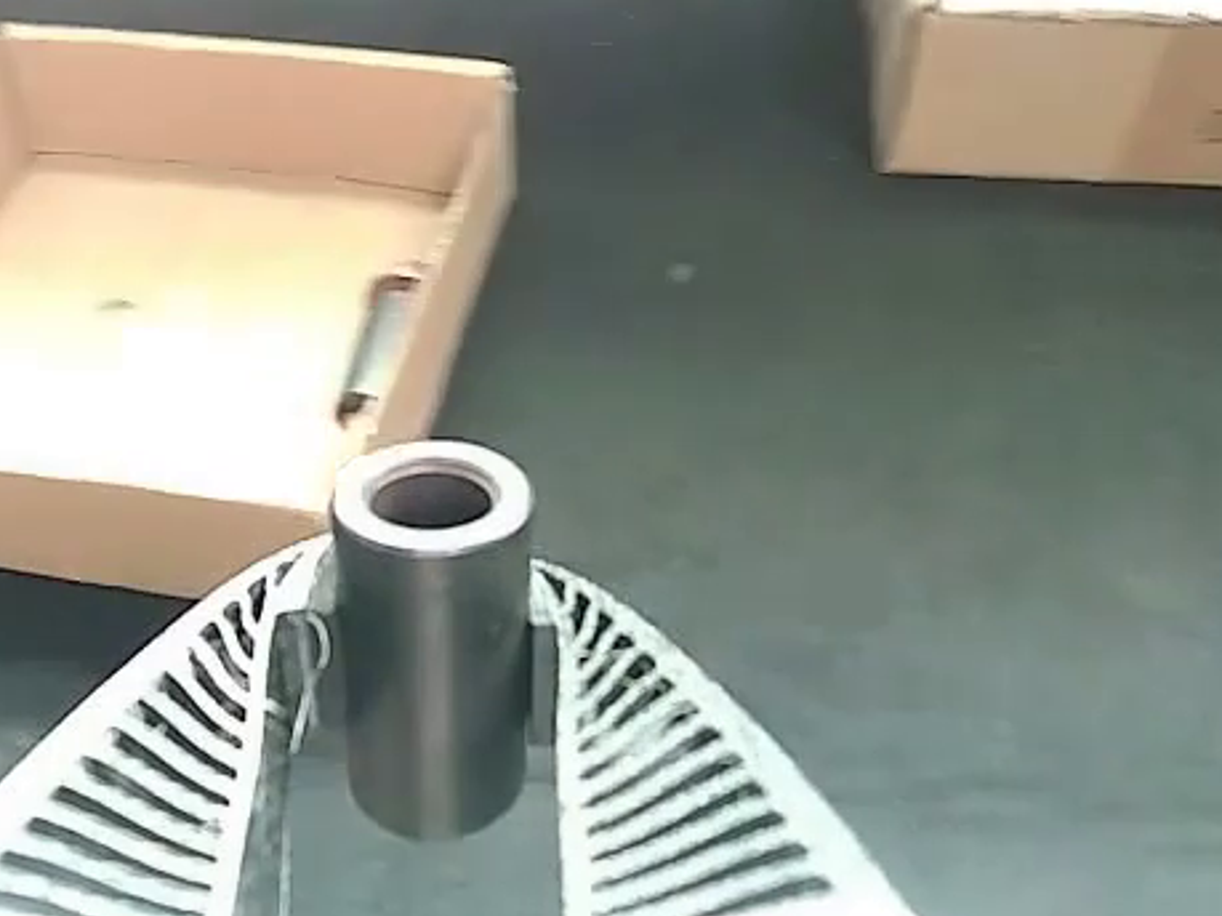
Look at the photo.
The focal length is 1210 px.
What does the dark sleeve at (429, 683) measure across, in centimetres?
1.9
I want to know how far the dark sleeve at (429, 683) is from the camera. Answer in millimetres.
114
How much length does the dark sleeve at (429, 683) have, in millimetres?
41
